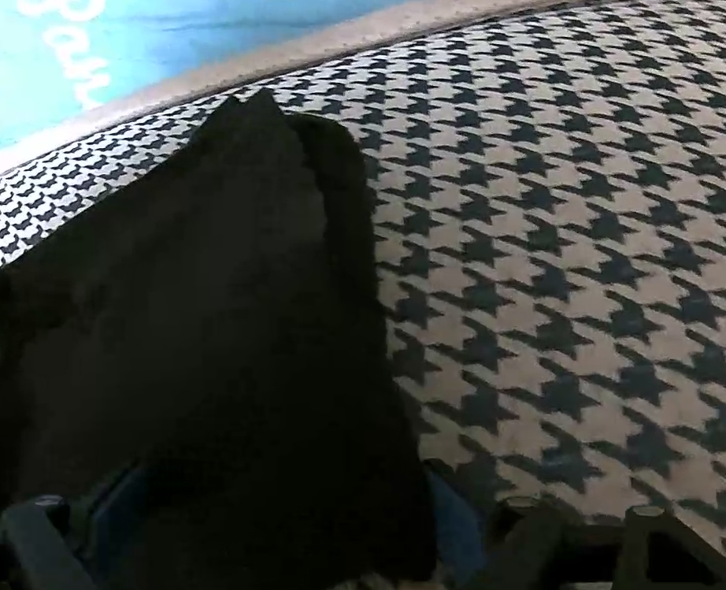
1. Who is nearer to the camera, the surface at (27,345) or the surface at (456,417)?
the surface at (456,417)
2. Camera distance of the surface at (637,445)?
147 millimeters
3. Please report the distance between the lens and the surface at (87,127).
430 millimeters
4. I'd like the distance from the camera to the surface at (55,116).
454 millimeters
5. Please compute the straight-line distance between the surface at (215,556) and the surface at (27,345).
146 millimeters
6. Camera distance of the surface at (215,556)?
139 millimeters
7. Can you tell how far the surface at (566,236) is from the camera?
206 millimeters
